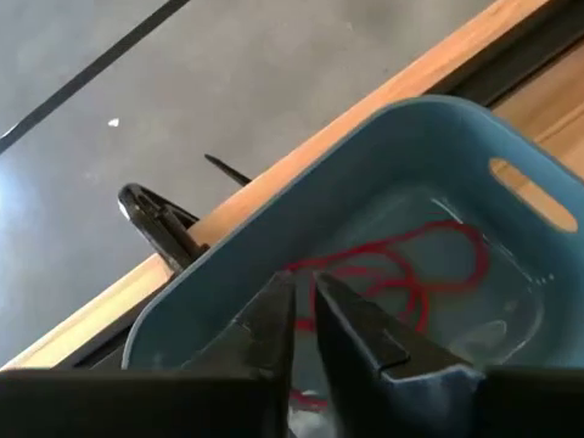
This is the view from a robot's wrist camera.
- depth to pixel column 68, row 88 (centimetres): 150
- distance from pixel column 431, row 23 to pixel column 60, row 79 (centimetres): 138
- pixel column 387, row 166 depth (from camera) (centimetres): 16
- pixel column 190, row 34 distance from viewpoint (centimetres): 141
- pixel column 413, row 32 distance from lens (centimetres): 117
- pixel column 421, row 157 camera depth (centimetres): 16
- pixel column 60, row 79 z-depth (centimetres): 153
